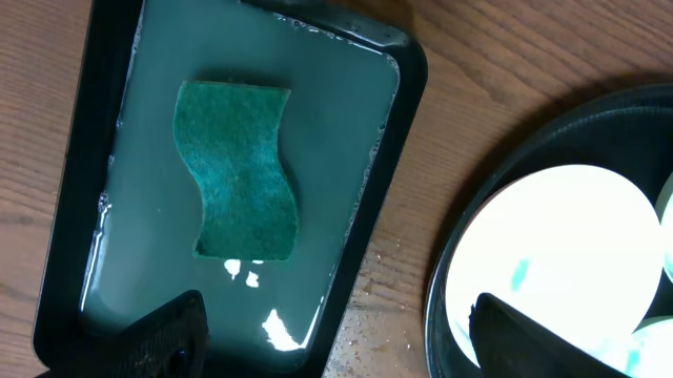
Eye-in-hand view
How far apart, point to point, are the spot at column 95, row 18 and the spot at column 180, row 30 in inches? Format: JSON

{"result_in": 1.9}

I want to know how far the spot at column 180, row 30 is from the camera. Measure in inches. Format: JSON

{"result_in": 8.5}

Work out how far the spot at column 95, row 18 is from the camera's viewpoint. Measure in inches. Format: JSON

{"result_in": 7.1}

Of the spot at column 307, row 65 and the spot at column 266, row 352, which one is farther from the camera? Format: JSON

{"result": "spot at column 266, row 352"}

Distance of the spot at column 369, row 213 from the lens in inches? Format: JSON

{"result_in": 9.5}

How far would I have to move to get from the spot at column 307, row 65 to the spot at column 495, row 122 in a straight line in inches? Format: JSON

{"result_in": 5.8}

